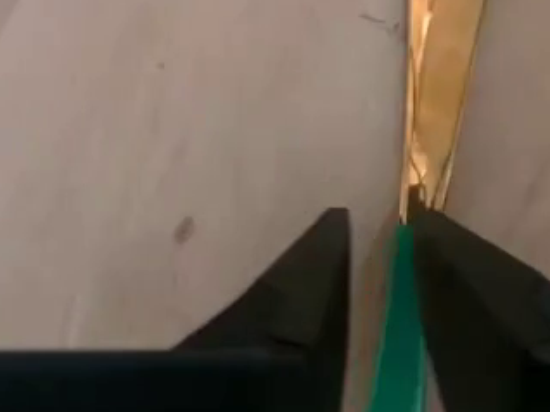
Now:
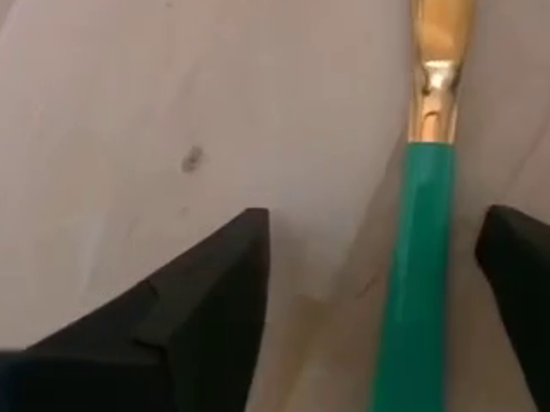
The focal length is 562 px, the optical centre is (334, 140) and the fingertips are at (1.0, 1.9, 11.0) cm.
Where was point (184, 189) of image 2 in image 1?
[176, 260]
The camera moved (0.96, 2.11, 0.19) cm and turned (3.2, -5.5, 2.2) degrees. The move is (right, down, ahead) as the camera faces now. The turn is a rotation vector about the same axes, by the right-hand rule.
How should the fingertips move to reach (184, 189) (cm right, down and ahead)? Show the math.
Match in image 1: (176, 260)
Lens distortion: small
With the camera's turn undone = (176, 260) rotated by (-3.2, 5.5, -2.2) degrees = (236, 295)
Disparity in y = 295 - 189 = 106 px
Pixels from centre = 295 - 140 = 155 px
Depth = (focal length × move down - pixels from centre × move ahead) / disparity = (562 × 2.11 - 155 × 0.19) / 106 = (1185.82 - 29.45) / 106 = 1156.37 / 106 = 10.9 cm
Right of the camera = (x - centre x) × depth / focal length = (184 - 334) × 10.9 / 562 = -2.9 cm
Down from the camera = (y - centre y) × depth / focal length = (189 - 140) × 10.9 / 562 = 1.0 cm
Offset = (right, down, depth) - fingertips = (-2.9, 1.0, 10.9) - (1.0, 1.9, 11.0) = (-3.9, -0.9, -0.1) cm
Between the fingers? maybe
